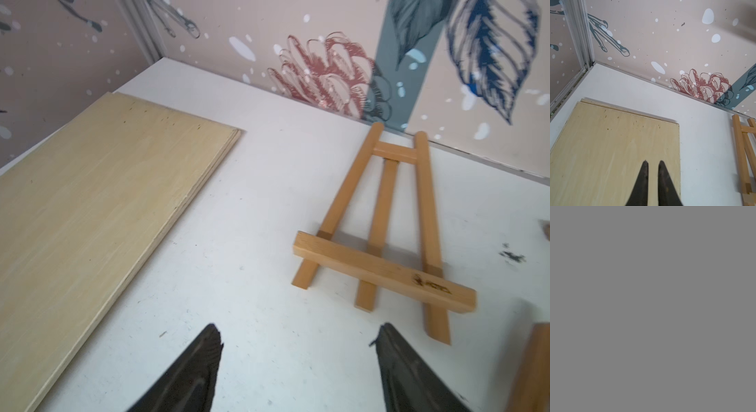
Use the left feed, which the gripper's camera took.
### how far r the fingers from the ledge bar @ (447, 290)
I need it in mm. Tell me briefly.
About 204 mm.

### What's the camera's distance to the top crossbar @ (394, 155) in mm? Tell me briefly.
Maybe 353 mm.

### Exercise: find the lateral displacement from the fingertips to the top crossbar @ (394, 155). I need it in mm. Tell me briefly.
Looks like 142 mm right.

